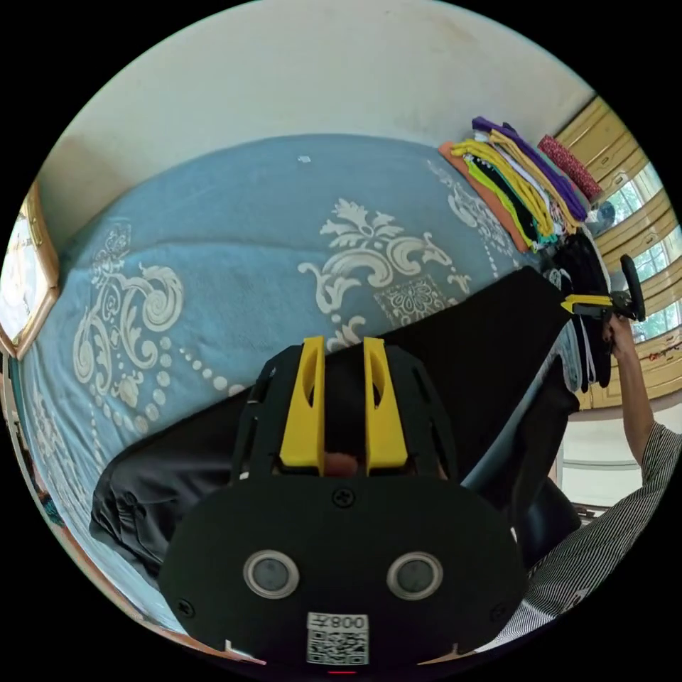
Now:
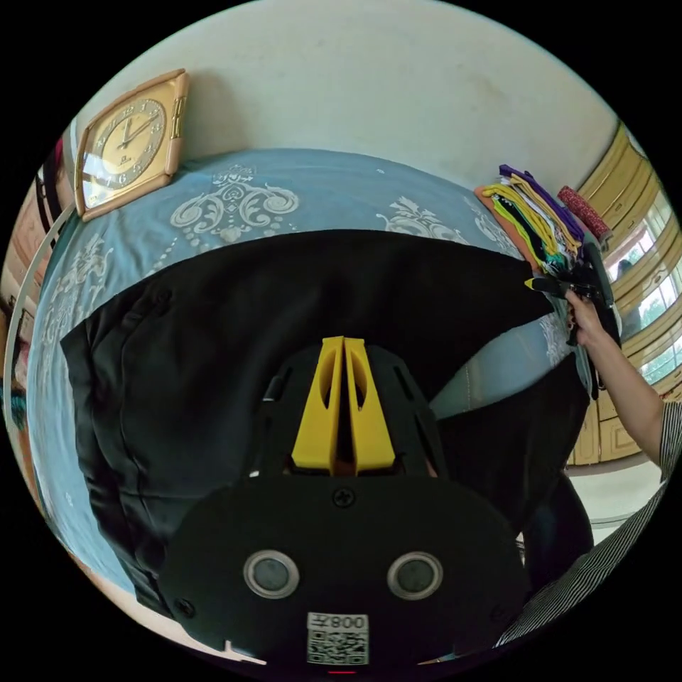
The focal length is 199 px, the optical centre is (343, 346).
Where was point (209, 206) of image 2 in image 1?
[96, 338]
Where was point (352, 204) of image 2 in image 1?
[259, 261]
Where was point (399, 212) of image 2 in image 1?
[337, 242]
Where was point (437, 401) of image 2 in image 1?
hidden
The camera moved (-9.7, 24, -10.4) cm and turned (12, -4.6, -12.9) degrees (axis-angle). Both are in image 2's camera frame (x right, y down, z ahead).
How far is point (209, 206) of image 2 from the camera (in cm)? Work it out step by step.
Match in image 1: (96, 338)
Lens distortion: too large to triangulate
Depth ≈ 31.2 cm
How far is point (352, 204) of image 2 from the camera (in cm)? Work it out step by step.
Match in image 1: (259, 261)
Lens distortion: too large to triangulate
Depth ≈ 39.6 cm
